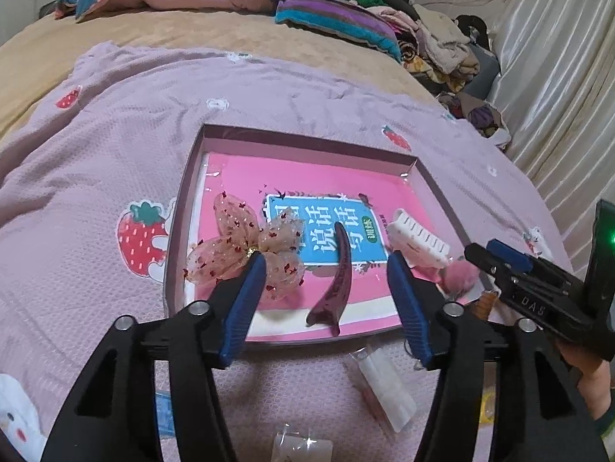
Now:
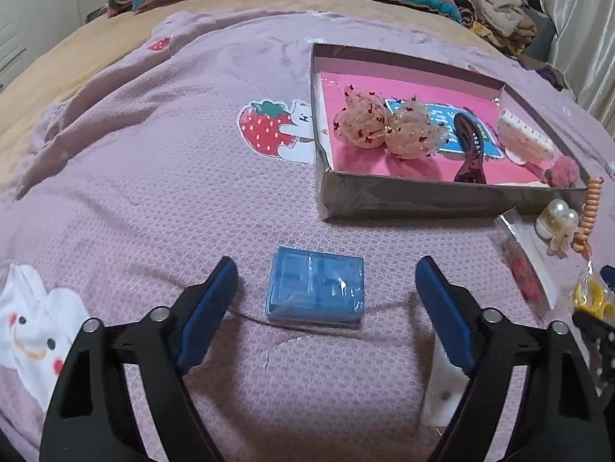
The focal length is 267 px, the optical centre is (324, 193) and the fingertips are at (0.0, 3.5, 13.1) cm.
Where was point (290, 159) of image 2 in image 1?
[159, 279]
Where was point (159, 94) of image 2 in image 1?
[55, 179]
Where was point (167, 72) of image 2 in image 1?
[64, 152]
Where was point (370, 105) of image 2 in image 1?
[233, 227]
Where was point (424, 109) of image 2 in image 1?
[297, 221]
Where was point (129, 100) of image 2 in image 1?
[31, 183]
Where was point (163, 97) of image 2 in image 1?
[59, 182]
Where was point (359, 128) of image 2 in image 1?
[211, 268]
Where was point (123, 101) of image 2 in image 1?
[26, 185]
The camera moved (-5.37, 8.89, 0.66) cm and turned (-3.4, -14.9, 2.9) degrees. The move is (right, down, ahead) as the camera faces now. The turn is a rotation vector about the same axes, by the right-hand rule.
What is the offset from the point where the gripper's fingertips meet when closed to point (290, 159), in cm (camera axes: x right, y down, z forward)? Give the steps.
In image 1: (159, 279)
Lens distortion: too large to triangulate
Estimated depth: about 19.6 cm
Right of the camera = (x - centre x) * depth / focal length = (290 - 324) * 19.6 / 267 = -2.5 cm
Down from the camera = (y - centre y) * depth / focal length = (159 - 193) * 19.6 / 267 = -2.5 cm
From the fingertips = (right, down, depth) - fingertips = (-2.5, -2.5, 19.6) - (0.0, 3.5, 13.1) = (-2.5, -6.0, 6.5) cm
Between the fingers? no
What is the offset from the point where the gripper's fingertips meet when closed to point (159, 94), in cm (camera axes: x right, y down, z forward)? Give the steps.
In image 1: (55, 179)
Lens distortion: too large to triangulate
Estimated depth: about 22.6 cm
Right of the camera: about -17.4 cm
Down from the camera: about -10.3 cm
From the fingertips = (right, down, depth) - fingertips = (-17.4, -10.3, 22.6) - (0.0, 3.5, 13.1) = (-17.4, -13.8, 9.5) cm
Between the fingers? no
